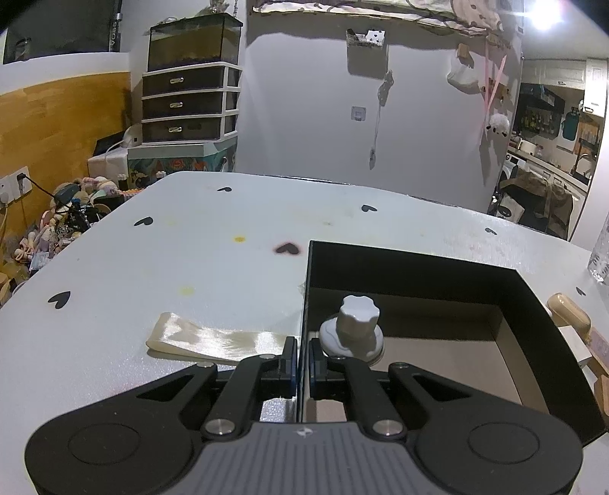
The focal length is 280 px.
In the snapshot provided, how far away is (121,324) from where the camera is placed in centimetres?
20.7

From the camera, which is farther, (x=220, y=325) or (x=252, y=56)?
(x=252, y=56)

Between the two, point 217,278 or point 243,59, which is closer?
point 217,278

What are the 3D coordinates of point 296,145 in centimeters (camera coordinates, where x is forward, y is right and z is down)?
(104.5, -3.3, -52.7)

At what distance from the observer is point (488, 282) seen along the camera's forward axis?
0.740ft

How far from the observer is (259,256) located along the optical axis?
1.027 feet

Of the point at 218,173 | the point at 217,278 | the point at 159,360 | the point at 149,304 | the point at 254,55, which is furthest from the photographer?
the point at 254,55

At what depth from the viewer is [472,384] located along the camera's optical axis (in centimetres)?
19.1

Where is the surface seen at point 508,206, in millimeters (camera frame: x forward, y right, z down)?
(964, 876, -304)

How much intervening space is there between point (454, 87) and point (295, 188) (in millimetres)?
880

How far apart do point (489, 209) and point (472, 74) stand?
606 mm

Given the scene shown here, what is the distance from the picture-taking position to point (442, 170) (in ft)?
3.33

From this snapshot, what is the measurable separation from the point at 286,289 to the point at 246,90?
1015 mm

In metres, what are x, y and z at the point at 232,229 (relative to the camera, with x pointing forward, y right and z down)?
(0.360, -0.094, -0.064)

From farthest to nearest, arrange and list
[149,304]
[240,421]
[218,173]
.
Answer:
[218,173]
[149,304]
[240,421]

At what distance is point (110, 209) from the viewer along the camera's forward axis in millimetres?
706

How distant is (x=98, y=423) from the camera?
4.7 centimetres

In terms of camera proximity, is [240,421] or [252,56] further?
[252,56]

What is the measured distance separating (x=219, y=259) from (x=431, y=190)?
1.05m

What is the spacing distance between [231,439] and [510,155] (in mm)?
3159

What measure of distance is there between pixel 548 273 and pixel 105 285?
25.62 inches

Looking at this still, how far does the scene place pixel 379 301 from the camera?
0.24 metres

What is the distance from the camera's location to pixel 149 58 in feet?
2.23
